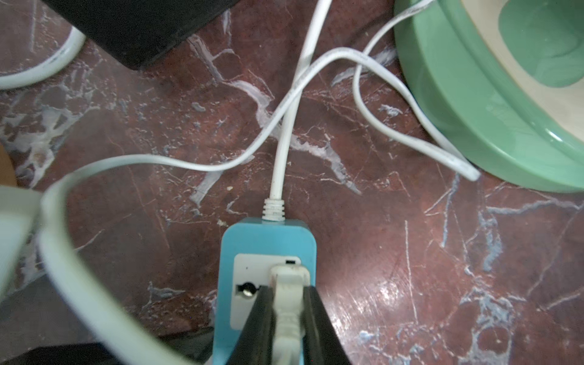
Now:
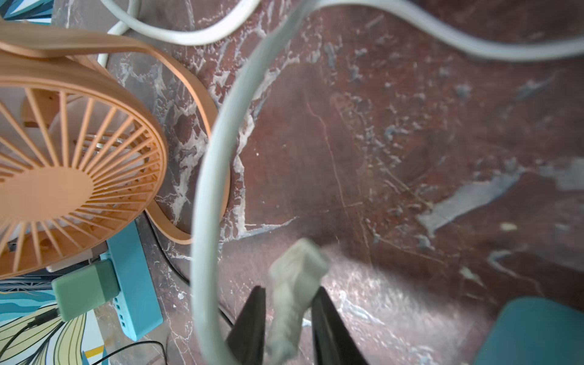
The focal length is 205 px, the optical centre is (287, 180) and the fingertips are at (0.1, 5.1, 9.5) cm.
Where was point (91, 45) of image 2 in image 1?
out of view
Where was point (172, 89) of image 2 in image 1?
out of view
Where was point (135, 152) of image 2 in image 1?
out of view
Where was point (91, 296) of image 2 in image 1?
out of view
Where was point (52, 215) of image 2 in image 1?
out of view
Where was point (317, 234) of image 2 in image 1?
[122, 239]
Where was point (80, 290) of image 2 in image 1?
out of view
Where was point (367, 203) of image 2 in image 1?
[159, 198]
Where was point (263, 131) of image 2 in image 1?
[64, 161]
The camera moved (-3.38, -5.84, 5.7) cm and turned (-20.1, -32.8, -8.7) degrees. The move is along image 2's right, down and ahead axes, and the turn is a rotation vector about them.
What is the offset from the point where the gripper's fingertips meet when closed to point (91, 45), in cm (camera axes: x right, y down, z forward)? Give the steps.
In image 1: out of view, so can't triangulate
Depth by eye ≈ 10.5 cm
Right of the camera ≈ -10.1 cm
Down from the camera ≈ -6.5 cm
From the fingertips = (right, down, depth) − fingertips = (-10.1, -6.5, 10.5) − (0.1, 5.1, 9.5) = (-10.2, -11.6, 1.0) cm
Is that point where the fingertips would close? no
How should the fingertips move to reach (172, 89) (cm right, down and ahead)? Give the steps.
In image 1: out of view, so can't triangulate
Depth by eye ≈ 16.7 cm
Right of the camera ≈ -9.4 cm
Down from the camera ≈ -6.9 cm
From the fingertips = (right, down, depth) − fingertips = (-9.4, -6.9, 16.7) − (0.1, 5.1, 9.5) = (-9.5, -12.0, 7.2) cm
Is that point where the fingertips would close? no
